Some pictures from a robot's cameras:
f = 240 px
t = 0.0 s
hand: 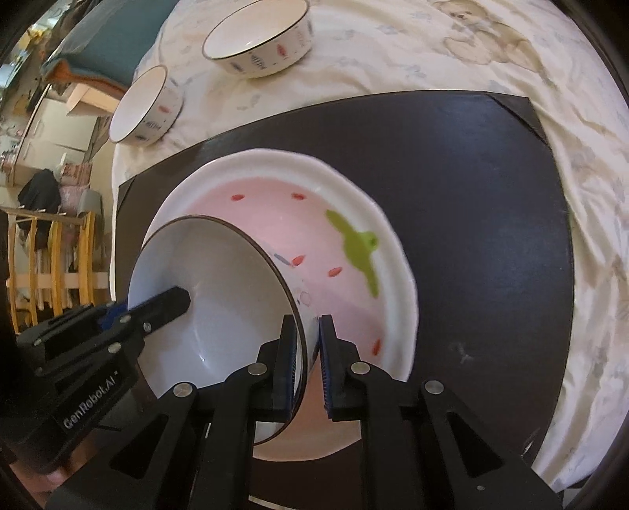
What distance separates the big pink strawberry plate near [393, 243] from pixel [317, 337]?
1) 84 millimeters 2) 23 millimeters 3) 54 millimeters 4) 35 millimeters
3) 54 millimeters
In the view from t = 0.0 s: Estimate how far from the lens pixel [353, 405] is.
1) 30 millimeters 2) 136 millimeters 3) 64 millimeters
3) 64 millimeters
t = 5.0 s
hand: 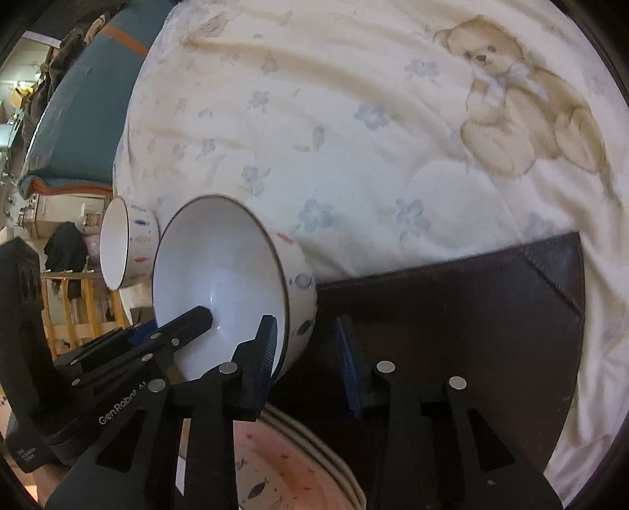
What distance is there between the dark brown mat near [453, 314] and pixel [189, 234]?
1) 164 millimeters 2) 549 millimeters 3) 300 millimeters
1) 164 millimeters
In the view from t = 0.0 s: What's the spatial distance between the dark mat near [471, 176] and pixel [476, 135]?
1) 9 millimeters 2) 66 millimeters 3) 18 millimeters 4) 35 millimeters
4) 35 millimeters
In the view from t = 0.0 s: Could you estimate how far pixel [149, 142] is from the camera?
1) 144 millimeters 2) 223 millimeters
2) 223 millimeters
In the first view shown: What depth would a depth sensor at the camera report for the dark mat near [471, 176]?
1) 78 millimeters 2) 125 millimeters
2) 125 millimeters
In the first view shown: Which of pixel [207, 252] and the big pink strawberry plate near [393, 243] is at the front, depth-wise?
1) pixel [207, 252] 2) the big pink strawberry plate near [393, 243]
2) the big pink strawberry plate near [393, 243]
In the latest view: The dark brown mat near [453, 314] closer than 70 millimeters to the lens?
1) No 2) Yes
1) No
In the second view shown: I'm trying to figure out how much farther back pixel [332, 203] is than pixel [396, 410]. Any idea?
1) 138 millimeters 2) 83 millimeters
2) 83 millimeters
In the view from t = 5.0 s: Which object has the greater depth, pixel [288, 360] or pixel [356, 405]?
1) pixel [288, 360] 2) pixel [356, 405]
1) pixel [288, 360]
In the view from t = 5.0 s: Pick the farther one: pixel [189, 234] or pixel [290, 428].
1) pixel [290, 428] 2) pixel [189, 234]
2) pixel [189, 234]
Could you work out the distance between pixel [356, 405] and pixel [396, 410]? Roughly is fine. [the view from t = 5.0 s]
16 millimeters.
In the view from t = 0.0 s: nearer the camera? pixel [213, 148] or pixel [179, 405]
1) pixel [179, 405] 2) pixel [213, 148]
1) pixel [179, 405]
